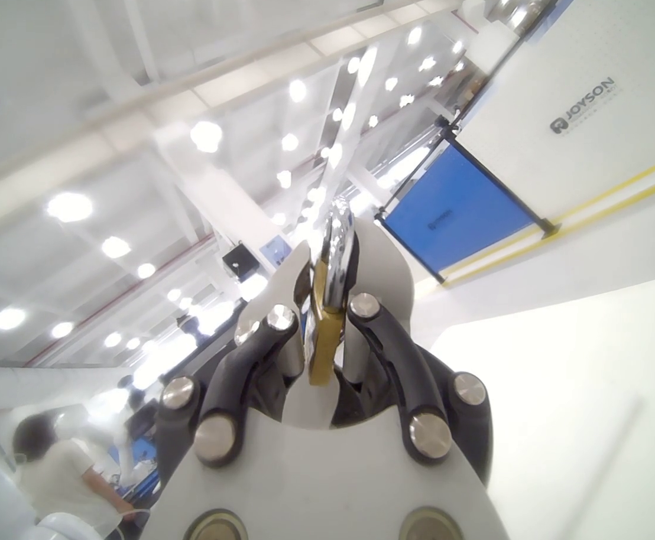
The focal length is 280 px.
Prompt: Of the surface at (553, 202) and the surface at (419, 202), which sits deeper in the scene?
A) the surface at (419, 202) B) the surface at (553, 202)
Response: A

Prompt: does the surface at (228, 91) sit further than 5.6 metres away from the lens
A) No B) Yes
Response: A

Prompt: distance camera the surface at (75, 109)
A) 2.15 metres B) 1.32 metres
Response: A

Prompt: is the surface at (44, 176) behind the surface at (499, 80) depth-wise
A) Yes B) No
Response: A

Prompt: depth from camera for the surface at (253, 227)
A) 5.36 metres B) 2.72 metres C) 1.38 metres
Response: B

Prompt: need distance the surface at (75, 109) to the surface at (228, 91)
A) 1.25 metres B) 0.53 metres C) 0.81 metres
Response: A

